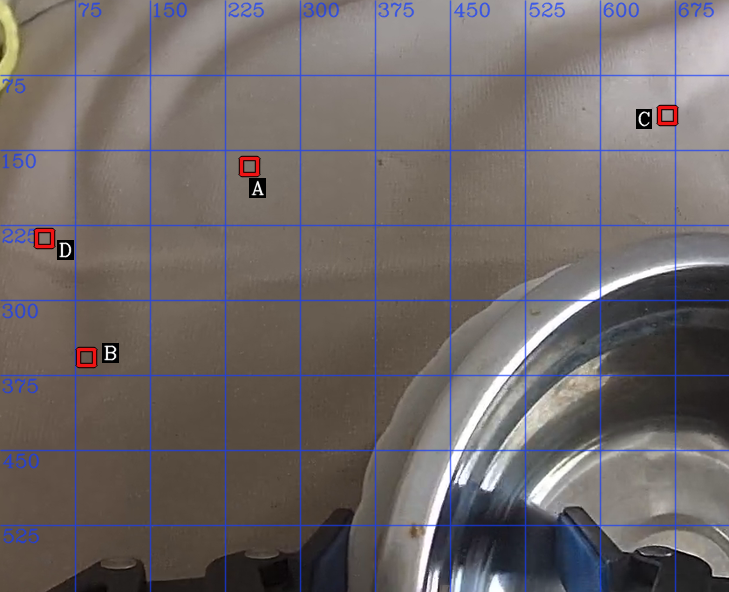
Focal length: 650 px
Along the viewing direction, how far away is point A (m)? 0.231
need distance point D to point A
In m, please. 0.080
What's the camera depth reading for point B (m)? 0.196
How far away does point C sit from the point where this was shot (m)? 0.256
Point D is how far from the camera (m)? 0.218
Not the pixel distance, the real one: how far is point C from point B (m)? 0.248
